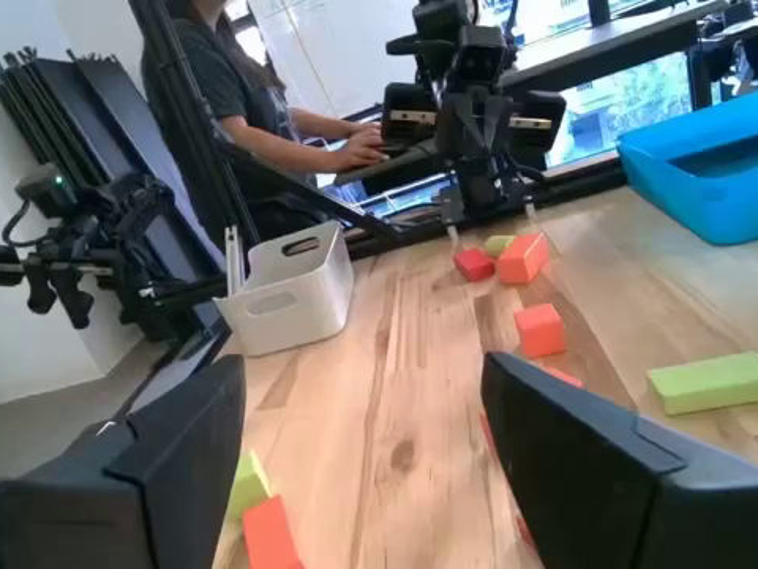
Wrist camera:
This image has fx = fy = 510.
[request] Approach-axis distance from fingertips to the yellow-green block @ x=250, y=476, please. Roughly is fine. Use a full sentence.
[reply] Looking down the gripper's axis, the fingertips are behind the yellow-green block @ x=250, y=476 by 19 centimeters.
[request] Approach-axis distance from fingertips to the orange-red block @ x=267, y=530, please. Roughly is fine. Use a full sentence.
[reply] Looking down the gripper's axis, the fingertips are behind the orange-red block @ x=267, y=530 by 15 centimeters.
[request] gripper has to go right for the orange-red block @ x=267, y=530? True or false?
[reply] False
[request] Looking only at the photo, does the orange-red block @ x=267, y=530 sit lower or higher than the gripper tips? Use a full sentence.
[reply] In the photo, the orange-red block @ x=267, y=530 appears lower than the gripper tips.
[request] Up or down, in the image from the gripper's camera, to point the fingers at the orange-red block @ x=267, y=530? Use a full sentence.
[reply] Per the wrist feed, pointing the jaws at the orange-red block @ x=267, y=530 needs a move down.
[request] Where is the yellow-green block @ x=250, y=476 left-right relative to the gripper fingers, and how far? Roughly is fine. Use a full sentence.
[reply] Relative to the jaws, the side-to-side position of the yellow-green block @ x=250, y=476 is 6 centimeters left.
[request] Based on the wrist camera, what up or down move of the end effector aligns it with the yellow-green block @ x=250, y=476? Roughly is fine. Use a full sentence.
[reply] In the gripper frame, the yellow-green block @ x=250, y=476's up/down displacement from the approach line is 19 centimeters down.
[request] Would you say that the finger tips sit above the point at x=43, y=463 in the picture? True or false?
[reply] True.
